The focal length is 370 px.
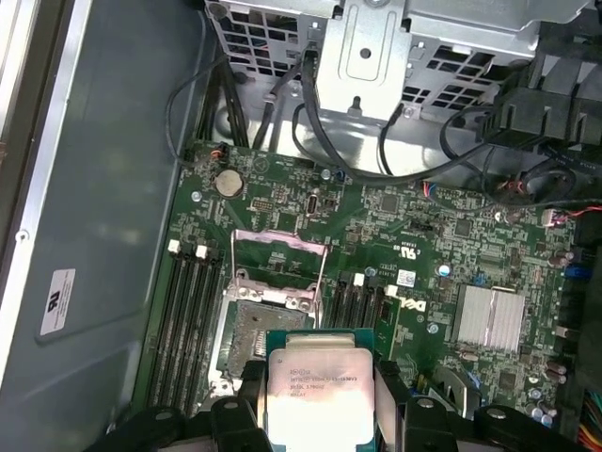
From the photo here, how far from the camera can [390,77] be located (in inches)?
8.15

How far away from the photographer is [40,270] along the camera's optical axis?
158 millimetres

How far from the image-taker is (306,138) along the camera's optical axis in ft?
0.993

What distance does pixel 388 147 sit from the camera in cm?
30.0

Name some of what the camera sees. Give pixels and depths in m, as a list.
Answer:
- cpu cover (293, 242): 0.283 m
- green motherboard (442, 245): 0.282 m

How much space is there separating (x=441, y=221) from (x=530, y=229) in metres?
0.068

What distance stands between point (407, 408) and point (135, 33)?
0.209m

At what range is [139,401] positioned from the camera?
278mm

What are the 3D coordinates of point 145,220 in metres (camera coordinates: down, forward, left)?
(-0.006, 0.252, 0.104)

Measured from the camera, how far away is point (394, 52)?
8.18 inches

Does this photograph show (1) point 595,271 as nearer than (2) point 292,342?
No

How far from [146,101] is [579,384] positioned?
34.3 centimetres

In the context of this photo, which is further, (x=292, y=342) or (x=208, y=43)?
(x=208, y=43)

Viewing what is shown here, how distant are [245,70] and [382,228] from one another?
6.49 inches

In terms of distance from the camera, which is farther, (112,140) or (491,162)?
(491,162)

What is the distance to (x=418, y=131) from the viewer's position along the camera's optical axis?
11.87 inches

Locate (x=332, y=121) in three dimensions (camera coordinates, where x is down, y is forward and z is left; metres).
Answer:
(-0.088, 0.303, -0.027)

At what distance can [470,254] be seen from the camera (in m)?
0.281
